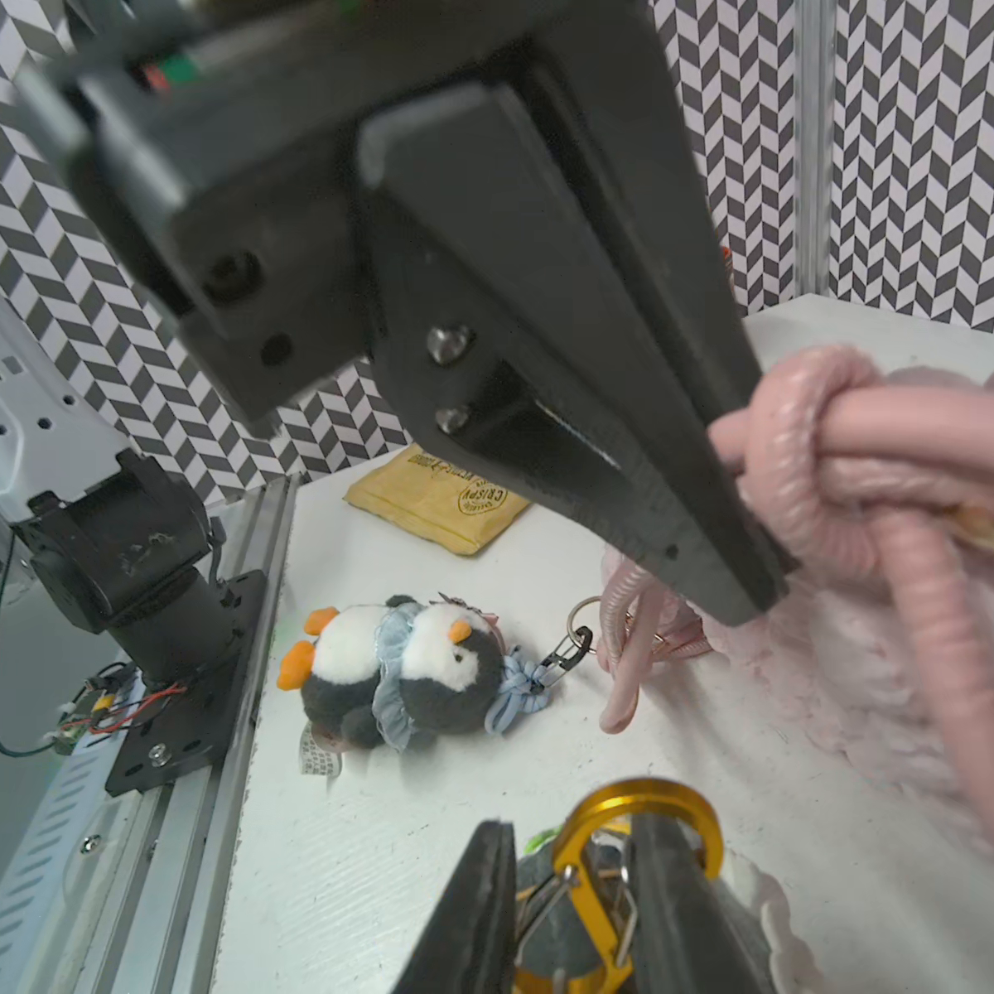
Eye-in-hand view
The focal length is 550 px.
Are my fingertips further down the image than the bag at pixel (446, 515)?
Yes
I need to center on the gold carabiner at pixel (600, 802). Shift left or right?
Right
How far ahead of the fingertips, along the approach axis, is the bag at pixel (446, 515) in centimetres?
33.2 cm
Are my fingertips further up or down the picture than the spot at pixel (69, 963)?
Up
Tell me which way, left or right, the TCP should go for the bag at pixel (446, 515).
Left
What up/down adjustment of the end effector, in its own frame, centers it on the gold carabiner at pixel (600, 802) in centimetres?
0.2 cm up
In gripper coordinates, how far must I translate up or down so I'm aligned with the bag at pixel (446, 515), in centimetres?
11.1 cm down
